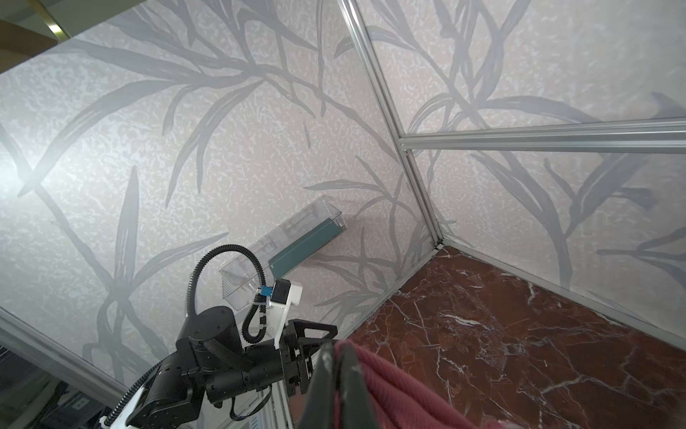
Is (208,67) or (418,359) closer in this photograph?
(208,67)

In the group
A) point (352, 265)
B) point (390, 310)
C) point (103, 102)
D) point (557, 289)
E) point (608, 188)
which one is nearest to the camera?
point (608, 188)

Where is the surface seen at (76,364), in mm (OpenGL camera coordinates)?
(-613, -331, -573)

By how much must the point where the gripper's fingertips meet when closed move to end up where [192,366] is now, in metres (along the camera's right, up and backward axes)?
(-0.187, -0.136, -0.226)

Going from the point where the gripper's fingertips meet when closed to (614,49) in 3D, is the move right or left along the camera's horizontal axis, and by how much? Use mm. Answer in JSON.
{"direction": "right", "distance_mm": 368}

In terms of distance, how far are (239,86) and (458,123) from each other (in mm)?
534

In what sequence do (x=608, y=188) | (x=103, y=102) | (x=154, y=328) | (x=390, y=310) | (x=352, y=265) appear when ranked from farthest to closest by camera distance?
(x=352, y=265)
(x=390, y=310)
(x=154, y=328)
(x=103, y=102)
(x=608, y=188)

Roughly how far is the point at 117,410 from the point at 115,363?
15.11 inches

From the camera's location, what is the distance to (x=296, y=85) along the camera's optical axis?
63.5 cm

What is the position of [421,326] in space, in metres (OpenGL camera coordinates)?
(0.250, -0.295, -0.691)

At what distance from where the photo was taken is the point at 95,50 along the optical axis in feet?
1.569

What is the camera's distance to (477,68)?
0.471 m

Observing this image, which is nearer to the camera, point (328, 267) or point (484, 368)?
point (484, 368)

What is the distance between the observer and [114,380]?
629 mm

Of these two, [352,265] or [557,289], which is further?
[352,265]

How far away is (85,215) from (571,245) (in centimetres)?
106.7

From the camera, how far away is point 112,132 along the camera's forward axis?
0.516m

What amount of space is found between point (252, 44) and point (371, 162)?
0.435 meters

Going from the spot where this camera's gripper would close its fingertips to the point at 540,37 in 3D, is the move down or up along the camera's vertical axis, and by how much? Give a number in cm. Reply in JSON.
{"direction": "up", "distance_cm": 30.6}

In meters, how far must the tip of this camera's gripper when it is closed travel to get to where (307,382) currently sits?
0.311

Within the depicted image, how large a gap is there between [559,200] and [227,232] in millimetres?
770

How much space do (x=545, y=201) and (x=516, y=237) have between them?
0.500 feet

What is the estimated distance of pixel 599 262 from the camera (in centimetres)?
49.5

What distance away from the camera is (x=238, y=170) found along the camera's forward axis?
630 millimetres

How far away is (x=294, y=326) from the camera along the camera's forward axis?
409 millimetres

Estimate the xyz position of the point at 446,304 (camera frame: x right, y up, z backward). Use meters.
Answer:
(0.329, -0.240, -0.704)

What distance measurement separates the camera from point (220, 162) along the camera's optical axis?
609 millimetres
